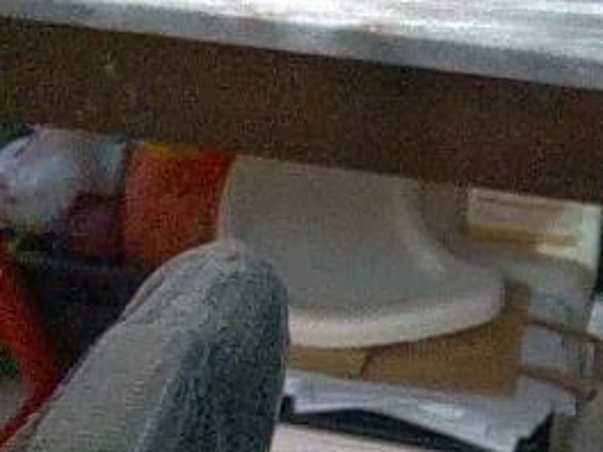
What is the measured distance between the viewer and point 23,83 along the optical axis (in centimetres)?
52.6

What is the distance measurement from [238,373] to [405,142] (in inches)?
15.71

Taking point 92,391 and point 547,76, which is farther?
point 547,76

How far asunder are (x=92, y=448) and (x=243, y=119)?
1.447 ft

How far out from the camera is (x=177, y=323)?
82 mm

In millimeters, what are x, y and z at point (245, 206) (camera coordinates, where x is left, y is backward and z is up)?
(59, -1064, 22)

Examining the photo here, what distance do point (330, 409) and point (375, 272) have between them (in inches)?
6.28

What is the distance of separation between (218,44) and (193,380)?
40.7cm

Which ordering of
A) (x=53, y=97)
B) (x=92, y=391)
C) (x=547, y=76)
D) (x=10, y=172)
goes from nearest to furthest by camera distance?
(x=92, y=391), (x=547, y=76), (x=53, y=97), (x=10, y=172)

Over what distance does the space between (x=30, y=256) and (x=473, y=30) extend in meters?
0.861

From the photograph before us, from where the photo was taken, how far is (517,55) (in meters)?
0.411

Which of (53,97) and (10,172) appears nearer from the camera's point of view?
(53,97)

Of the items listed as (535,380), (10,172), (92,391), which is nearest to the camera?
(92,391)

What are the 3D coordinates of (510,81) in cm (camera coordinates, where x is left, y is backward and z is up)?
(-9.8, -42.6, 6.8)

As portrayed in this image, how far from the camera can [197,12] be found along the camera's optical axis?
44.9cm

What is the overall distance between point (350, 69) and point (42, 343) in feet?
2.338

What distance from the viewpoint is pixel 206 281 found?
9.0 cm

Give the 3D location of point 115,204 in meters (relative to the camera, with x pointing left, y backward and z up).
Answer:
(0.222, -1.193, 0.027)

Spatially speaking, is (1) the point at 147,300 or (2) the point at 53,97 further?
(2) the point at 53,97

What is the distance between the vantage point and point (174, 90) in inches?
19.69

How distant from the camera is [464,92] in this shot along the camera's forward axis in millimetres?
438

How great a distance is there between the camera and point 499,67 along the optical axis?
16.46 inches

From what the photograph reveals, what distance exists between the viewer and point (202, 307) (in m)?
0.085
